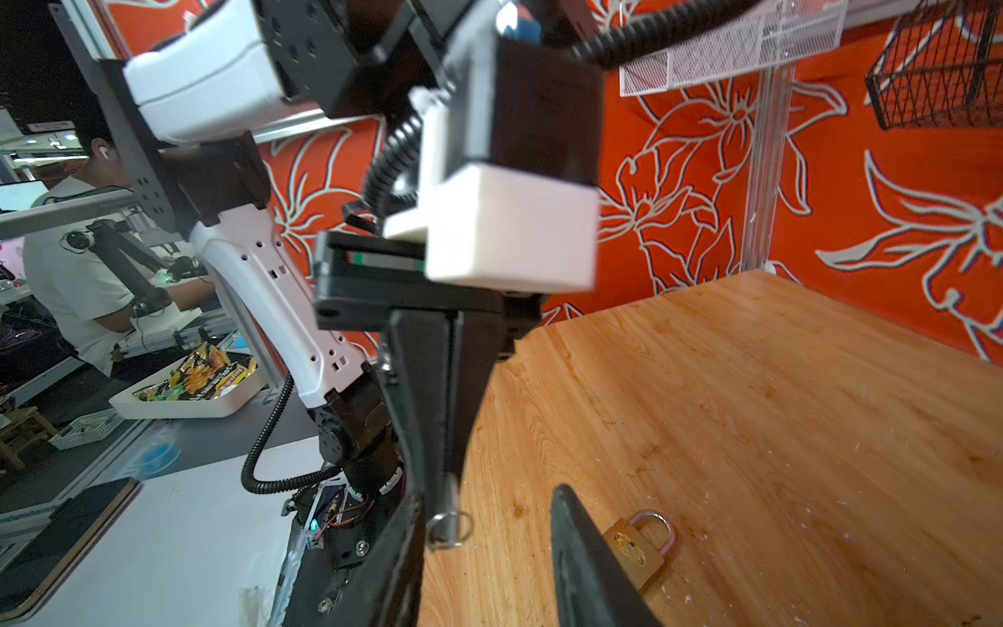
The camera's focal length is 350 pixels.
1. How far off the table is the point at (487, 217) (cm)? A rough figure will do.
34cm
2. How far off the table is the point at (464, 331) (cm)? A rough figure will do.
29cm
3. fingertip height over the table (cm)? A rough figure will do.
27cm
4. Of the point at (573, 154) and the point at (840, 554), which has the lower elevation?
the point at (840, 554)
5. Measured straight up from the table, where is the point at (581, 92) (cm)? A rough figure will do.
36cm
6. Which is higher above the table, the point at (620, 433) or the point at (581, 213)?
the point at (581, 213)
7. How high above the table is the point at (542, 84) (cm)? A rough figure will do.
36cm
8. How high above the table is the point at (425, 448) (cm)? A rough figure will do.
26cm
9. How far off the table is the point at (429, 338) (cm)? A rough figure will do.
29cm
